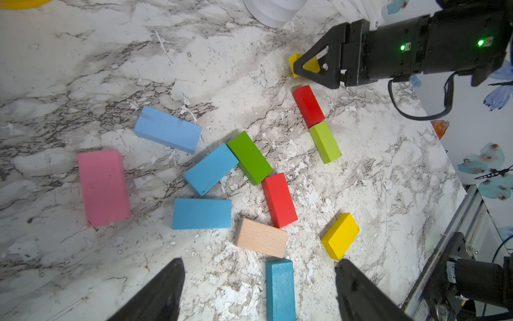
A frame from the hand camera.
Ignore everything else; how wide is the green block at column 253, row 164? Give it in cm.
3.1 centimetres
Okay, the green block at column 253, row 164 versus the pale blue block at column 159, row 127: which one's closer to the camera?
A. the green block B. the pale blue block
B
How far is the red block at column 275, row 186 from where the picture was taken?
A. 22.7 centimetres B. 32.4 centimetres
A
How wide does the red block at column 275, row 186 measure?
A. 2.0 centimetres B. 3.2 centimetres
B
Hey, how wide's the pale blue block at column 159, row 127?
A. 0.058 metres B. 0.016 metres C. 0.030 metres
C
